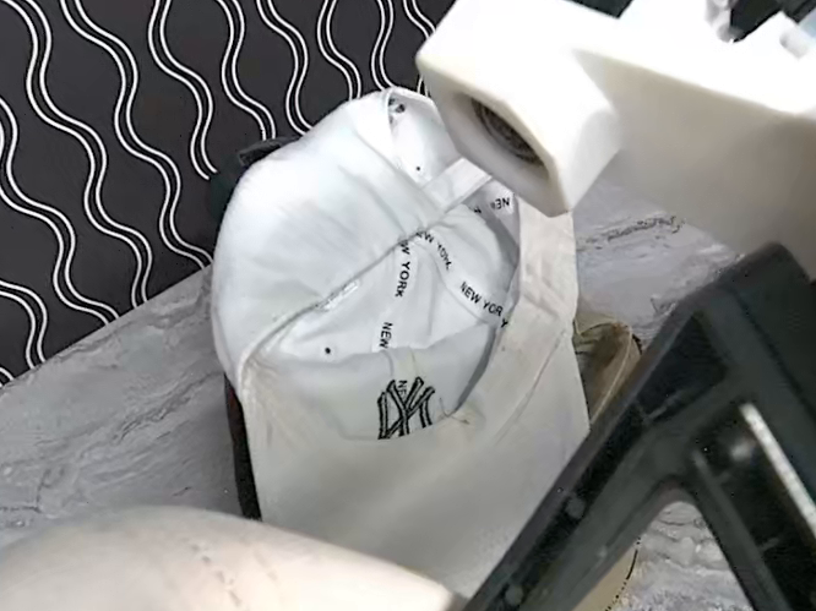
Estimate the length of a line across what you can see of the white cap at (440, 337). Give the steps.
True size ≈ 17.0 cm
Edges: (218, 356), (571, 327)
Size in pixels = √((571 - 218)² + (356 - 327)²) = 354 px
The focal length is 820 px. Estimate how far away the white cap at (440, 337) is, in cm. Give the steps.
Distance = focal length · true size / size in pixels = 820 · 17.0 / 354 = 39.4 cm
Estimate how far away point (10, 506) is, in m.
0.489
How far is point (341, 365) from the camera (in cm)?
38.7
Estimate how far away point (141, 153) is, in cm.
56.6
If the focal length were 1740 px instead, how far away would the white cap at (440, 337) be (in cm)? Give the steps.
Distance = focal length · true size / size in pixels = 1740 · 17.0 / 354 = 83.6 cm
